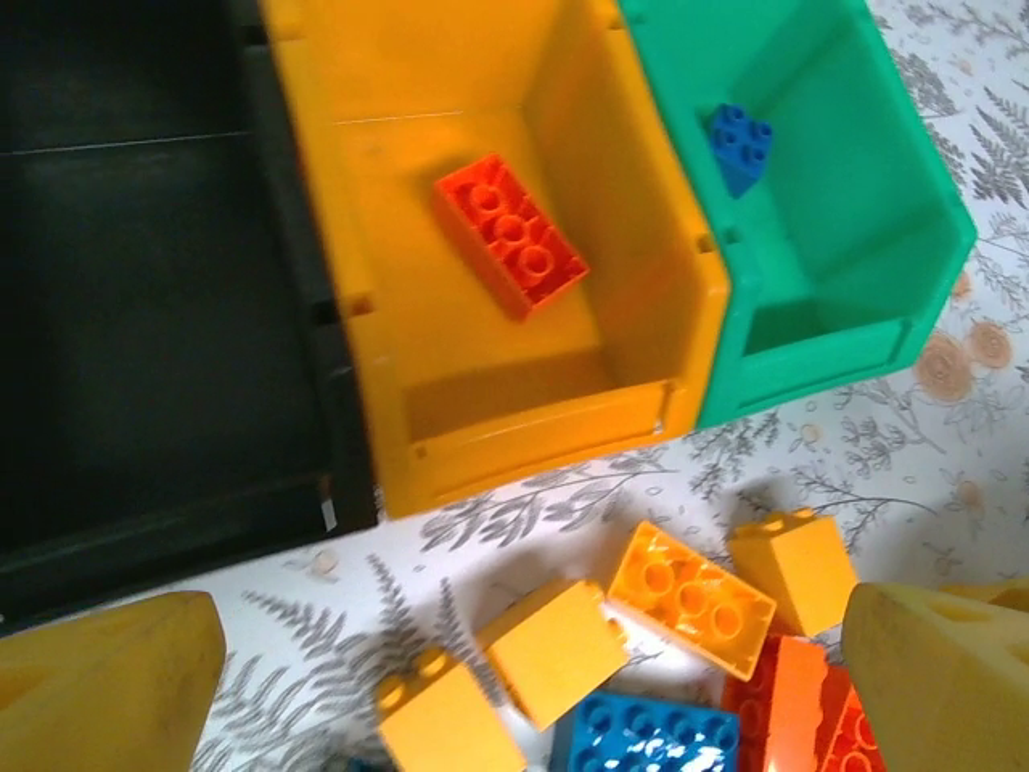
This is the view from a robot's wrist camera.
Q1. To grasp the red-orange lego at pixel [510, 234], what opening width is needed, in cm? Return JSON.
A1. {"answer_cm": 3.6}

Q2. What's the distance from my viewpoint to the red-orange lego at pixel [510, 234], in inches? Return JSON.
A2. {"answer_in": 10.1}

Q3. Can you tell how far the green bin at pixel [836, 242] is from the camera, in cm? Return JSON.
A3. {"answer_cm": 29.2}

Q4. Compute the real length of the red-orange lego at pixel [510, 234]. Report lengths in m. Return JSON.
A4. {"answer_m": 0.064}

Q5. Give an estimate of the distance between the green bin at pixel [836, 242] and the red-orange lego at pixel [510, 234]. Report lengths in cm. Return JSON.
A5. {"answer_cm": 15.7}

